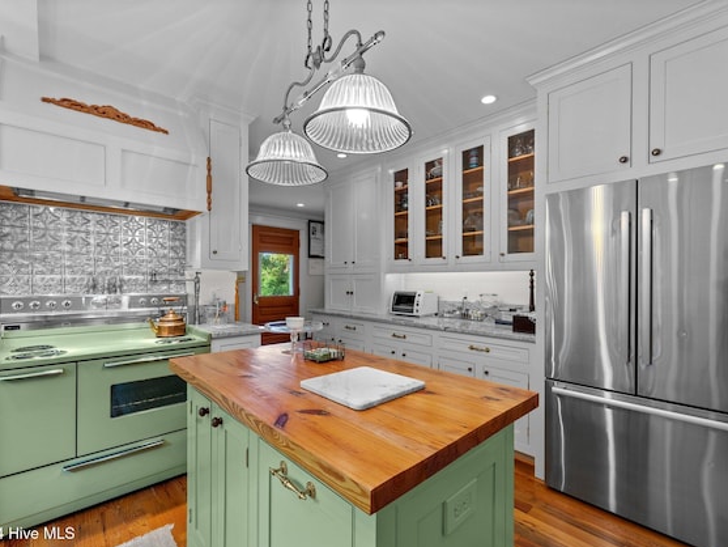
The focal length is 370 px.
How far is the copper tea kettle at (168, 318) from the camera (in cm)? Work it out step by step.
Edges: (167, 297), (167, 337)
Actual size ≈ 28.2 cm
Size in pixels = 337 − 297 = 40 px
Distance from the camera = focal length × actual size ÷ size in pixels = 370 × 28.2 ÷ 40 = 260.9 cm
